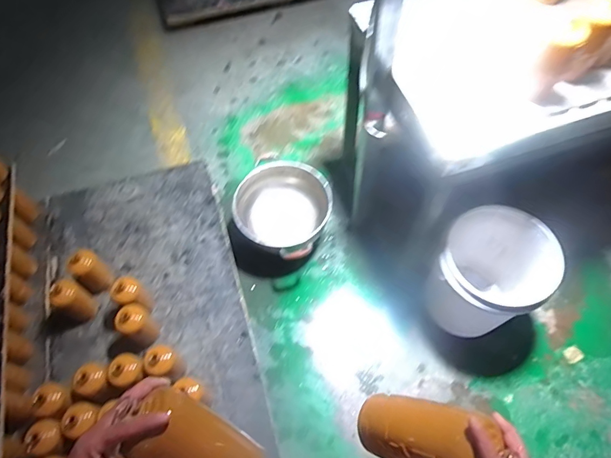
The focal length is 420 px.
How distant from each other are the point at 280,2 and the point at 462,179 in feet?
5.305

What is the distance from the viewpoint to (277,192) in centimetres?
150.5

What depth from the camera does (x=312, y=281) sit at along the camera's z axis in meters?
1.498

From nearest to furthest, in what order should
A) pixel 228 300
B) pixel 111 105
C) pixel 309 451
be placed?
pixel 309 451
pixel 228 300
pixel 111 105

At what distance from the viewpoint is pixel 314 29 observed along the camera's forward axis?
82.35 inches

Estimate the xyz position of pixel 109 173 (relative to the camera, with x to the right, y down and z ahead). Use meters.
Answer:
(-0.817, -0.233, 1.755)

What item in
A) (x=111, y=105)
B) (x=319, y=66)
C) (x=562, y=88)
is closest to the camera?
(x=562, y=88)

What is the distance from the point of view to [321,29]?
2.085m

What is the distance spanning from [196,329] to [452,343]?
0.817 m

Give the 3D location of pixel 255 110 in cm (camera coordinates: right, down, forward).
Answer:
(-22.5, -53.1, 188.4)

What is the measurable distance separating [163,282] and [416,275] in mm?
820

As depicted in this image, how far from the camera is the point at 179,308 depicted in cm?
133.5

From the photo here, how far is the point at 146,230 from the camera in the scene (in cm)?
146.3

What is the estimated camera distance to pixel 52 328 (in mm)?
1304

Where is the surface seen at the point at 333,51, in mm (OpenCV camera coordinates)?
(135, -871, 2058)

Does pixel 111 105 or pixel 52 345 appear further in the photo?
pixel 111 105

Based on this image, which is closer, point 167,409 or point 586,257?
point 167,409

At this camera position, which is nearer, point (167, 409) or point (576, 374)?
point (167, 409)

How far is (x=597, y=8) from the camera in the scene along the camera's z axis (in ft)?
2.838

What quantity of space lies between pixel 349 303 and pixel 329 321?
0.093 meters

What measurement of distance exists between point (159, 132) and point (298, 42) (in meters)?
0.828

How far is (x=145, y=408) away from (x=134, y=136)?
1.579m

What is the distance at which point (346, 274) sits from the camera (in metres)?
1.510
